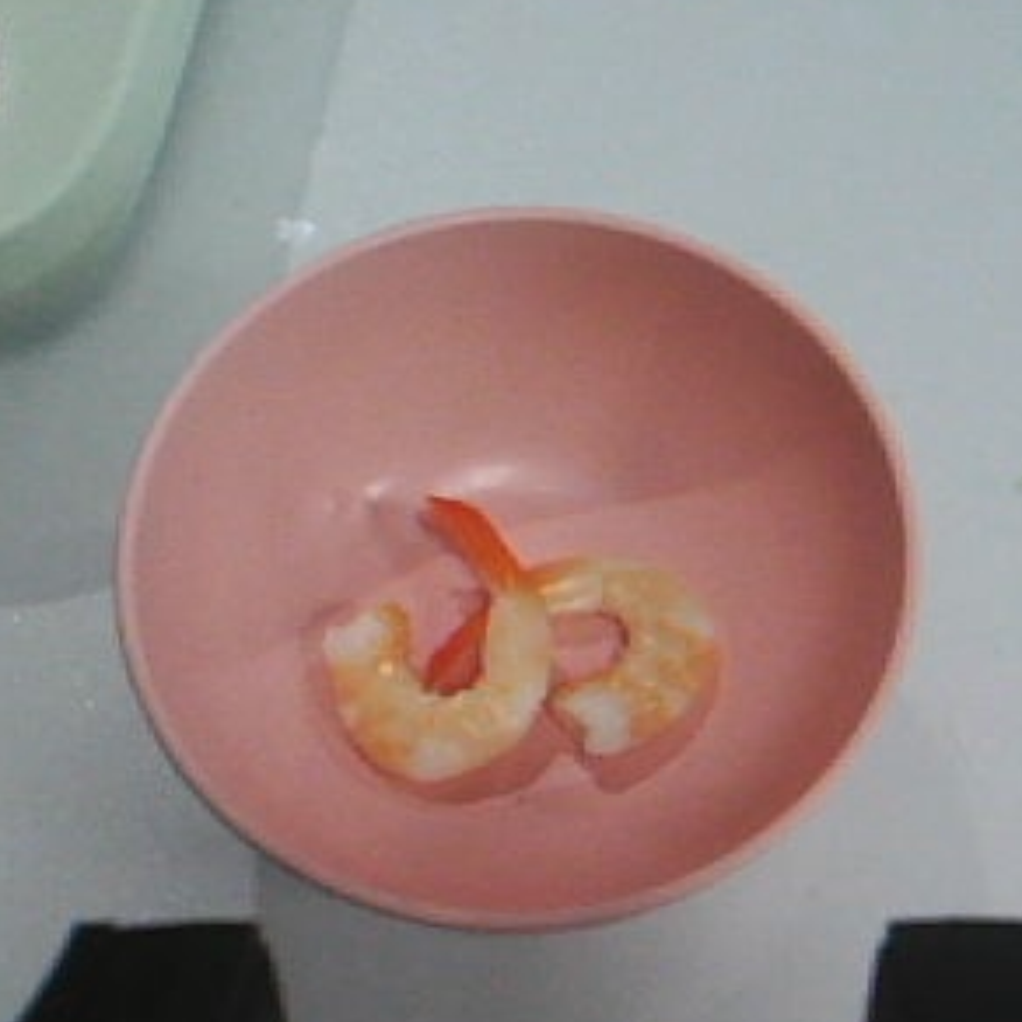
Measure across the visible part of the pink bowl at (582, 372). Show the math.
Physical size ≈ 13.3 cm
Opposite edges: (249, 835), (786, 298)
Size in pixels = sqrt((786 - 249)^2 + (835 - 298)^2) = 759 px
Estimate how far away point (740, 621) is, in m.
0.324
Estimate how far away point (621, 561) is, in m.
0.337
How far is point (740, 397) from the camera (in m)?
0.321
